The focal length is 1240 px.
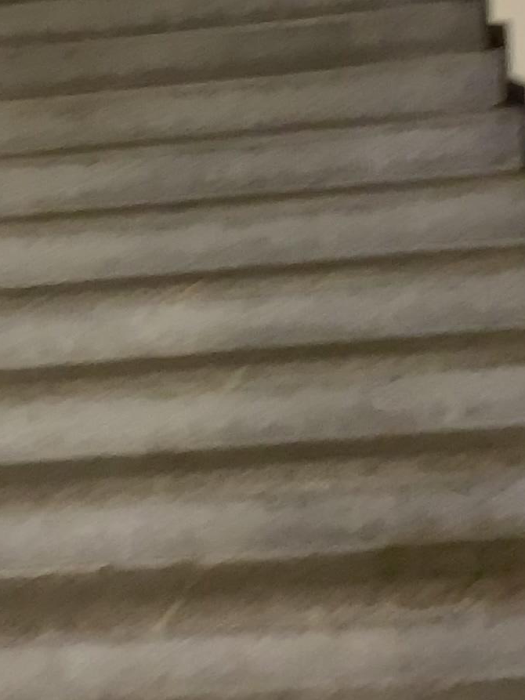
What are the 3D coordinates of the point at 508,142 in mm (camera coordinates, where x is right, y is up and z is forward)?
(728, 618, 3711)

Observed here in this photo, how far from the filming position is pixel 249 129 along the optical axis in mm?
3970

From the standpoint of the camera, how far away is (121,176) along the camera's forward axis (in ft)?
12.5

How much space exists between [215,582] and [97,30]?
8.08ft

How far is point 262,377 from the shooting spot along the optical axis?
10.4ft

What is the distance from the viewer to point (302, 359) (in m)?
3.23

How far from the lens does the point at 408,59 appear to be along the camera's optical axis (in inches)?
164

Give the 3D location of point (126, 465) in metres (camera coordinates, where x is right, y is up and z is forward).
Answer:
(-0.33, -0.28, 3.00)

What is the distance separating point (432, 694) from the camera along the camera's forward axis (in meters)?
2.57

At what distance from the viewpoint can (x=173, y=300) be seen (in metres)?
3.37

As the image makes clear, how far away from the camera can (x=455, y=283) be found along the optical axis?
134 inches

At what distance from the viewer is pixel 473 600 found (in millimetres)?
2638

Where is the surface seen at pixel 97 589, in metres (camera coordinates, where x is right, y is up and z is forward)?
(-0.37, -0.53, 2.76)
